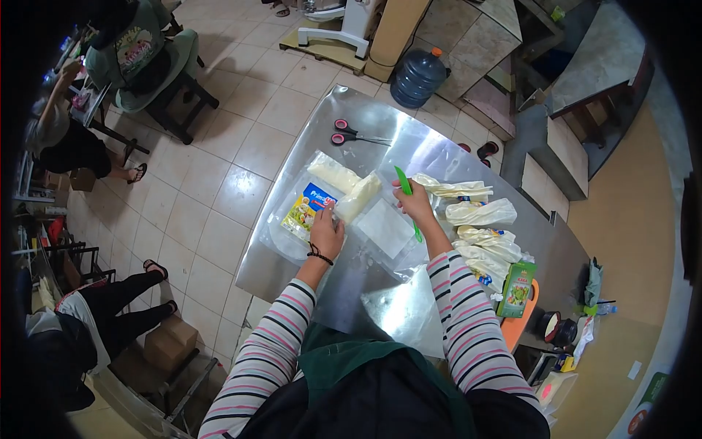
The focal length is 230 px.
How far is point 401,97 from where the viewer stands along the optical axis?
4.016ft

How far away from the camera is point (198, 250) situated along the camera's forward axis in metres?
1.096

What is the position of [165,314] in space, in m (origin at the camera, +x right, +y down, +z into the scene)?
(-1.248, 0.565, 0.992)

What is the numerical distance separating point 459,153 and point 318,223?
436 mm

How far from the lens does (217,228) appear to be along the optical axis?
44.68 inches

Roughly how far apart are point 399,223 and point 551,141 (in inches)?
53.19

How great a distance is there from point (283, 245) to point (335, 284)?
6.19 inches

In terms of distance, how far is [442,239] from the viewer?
1.318ft

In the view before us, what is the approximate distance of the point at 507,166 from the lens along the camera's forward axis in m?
1.305

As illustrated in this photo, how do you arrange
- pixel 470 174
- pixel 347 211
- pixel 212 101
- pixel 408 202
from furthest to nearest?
pixel 212 101, pixel 470 174, pixel 347 211, pixel 408 202

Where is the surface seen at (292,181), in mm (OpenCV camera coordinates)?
(-144, -108, 497)

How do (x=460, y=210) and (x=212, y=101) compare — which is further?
(x=212, y=101)

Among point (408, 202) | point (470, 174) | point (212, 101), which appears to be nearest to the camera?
point (408, 202)

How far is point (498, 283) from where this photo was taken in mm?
583

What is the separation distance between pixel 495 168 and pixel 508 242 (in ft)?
3.651

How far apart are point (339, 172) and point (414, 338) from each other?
47.3 centimetres

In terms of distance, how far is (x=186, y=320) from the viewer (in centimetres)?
107.9

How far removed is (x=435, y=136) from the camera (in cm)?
56.6

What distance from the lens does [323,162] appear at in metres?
0.491

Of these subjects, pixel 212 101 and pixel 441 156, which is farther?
pixel 212 101

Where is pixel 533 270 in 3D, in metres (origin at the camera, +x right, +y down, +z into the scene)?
(0.593, 0.140, 0.566)

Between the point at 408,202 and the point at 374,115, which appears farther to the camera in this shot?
the point at 374,115

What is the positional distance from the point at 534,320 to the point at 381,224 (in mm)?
781
